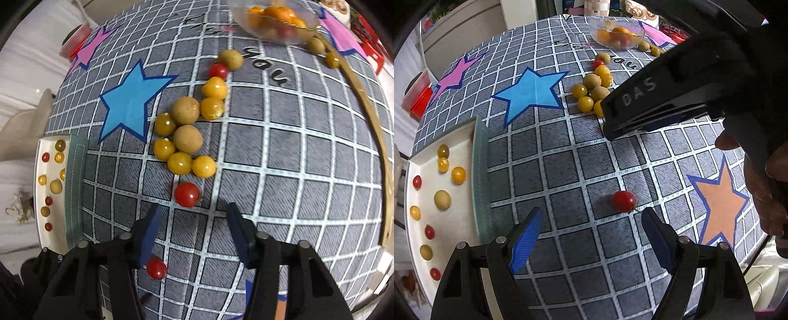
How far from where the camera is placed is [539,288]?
0.387 ft

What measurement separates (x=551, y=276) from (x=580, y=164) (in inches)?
5.00

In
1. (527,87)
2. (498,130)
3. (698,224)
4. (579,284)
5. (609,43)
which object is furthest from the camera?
(609,43)

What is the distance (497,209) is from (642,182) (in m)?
0.165

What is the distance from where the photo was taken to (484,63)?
9.28 inches

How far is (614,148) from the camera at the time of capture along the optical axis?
0.173 meters

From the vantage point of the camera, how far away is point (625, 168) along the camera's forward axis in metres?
0.166

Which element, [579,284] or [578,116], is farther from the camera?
[578,116]

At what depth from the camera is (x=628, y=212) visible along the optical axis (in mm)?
137

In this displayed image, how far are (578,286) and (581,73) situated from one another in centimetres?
29.3

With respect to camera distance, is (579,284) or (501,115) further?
(501,115)

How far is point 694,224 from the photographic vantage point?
0.147 m

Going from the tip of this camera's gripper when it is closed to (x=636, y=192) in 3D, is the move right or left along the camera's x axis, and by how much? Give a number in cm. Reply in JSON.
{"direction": "right", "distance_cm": 4.8}

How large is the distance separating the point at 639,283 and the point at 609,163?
142 mm

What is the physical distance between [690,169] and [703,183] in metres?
0.028

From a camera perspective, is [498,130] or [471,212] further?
[498,130]

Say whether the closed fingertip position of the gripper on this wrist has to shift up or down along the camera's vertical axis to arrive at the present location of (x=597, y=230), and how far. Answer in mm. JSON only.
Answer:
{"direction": "down", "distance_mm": 29}

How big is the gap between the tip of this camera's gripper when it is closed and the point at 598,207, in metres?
0.023

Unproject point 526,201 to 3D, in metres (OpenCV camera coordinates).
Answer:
(-0.070, 0.035, 0.149)

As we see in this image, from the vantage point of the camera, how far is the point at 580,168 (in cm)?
16.4

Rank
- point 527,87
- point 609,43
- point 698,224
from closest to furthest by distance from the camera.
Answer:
point 698,224 < point 527,87 < point 609,43

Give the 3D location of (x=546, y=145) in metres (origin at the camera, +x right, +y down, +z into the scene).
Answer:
(-0.053, -0.026, 0.170)

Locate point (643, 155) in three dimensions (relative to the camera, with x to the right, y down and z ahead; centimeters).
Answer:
(6.0, -1.4, 17.2)

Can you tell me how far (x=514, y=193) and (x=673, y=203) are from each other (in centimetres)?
18.1

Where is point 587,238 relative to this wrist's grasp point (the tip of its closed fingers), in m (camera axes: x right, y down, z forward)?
(-0.005, 0.036, 0.010)

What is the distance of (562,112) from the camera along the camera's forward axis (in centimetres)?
18.7

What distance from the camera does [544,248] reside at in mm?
135
